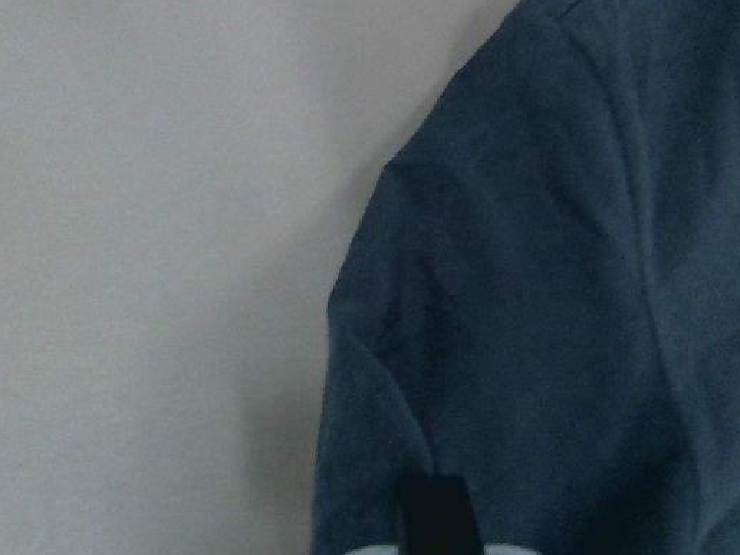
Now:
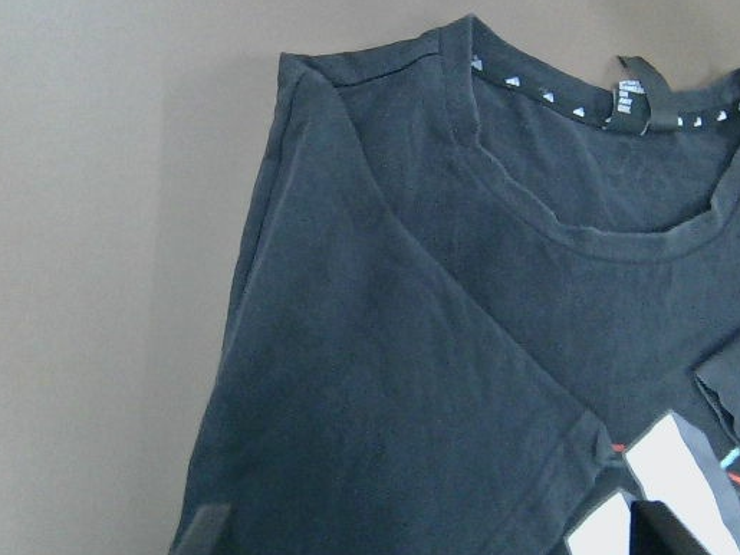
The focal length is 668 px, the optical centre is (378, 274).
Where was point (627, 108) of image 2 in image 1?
out of view
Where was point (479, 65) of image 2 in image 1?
out of view
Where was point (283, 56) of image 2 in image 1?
out of view
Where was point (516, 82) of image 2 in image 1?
out of view
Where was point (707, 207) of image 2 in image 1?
out of view
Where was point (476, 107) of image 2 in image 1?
out of view
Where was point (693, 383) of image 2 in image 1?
out of view
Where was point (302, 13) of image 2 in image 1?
out of view
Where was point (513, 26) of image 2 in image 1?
out of view
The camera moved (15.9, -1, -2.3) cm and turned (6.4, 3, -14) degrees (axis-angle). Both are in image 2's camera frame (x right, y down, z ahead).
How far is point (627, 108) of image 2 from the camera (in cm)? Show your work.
In image 1: out of view, so can't triangulate
Depth: about 34.8 cm
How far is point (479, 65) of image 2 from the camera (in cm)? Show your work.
In image 1: out of view, so can't triangulate
Depth: about 33.6 cm
